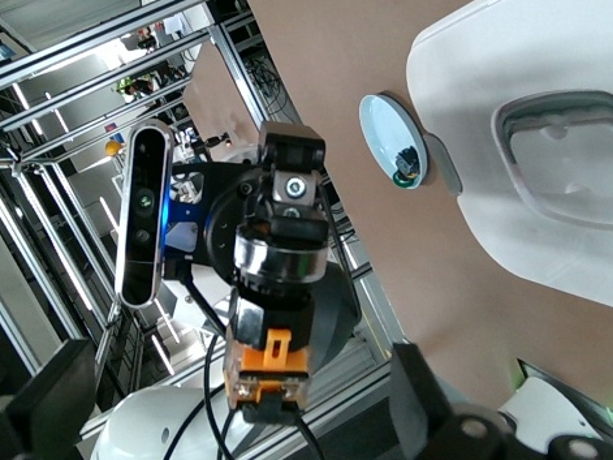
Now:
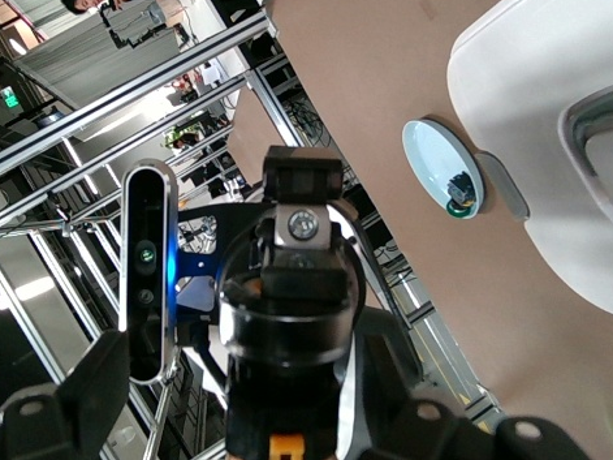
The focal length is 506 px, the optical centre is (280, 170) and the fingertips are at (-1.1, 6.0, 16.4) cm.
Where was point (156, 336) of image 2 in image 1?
[149, 270]
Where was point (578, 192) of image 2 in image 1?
[502, 175]
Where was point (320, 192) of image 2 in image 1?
[307, 163]
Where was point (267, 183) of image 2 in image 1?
[263, 151]
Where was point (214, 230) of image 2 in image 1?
[200, 184]
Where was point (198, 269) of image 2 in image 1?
[185, 216]
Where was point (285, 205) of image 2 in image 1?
[282, 171]
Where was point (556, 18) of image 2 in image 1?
[499, 34]
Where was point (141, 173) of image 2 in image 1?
[146, 132]
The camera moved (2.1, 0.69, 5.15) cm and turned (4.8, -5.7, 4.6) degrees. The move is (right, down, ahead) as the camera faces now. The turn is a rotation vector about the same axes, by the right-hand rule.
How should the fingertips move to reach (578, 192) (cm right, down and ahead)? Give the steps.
Same point in image 1: (502, 175)
Lens distortion: small, but the shift is too small to rely on once the turn is undone
Depth ≈ 32.6 cm
Right of the camera ≈ 19.4 cm
Down from the camera ≈ 1.4 cm
Offset = (right, down, depth) − fingertips = (19.4, 1.4, 32.6) − (-1.1, 6.0, 16.4) = (20.5, -4.6, 16.2) cm
Between the fingers? no
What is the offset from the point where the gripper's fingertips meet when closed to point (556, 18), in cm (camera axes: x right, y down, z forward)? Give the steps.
Same point in image 1: (499, 34)
Lens distortion: small
Without the rotation = (499, 34) rotated by (-4.8, 5.7, -4.6) degrees = (546, 54)
Shift in y = 54 − 18 = 36 px
Pixels from centre = 54 − 170 = -116 px
Depth = (focal length × move down − pixels from centre × move ahead) / shift = (506 × 0.69 − (-116) × 5.15) / 36 = (349.14 − (-597.4)) / 36 = 946.54 / 36 = 26.3 cm
Right of the camera ≈ 14.5 cm
Down from the camera ≈ -8.0 cm
Offset = (right, down, depth) − fingertips = (14.5, -8.0, 26.3) − (-1.1, 6.0, 16.4) = (15.6, -14.0, 9.9) cm
Between the fingers? no
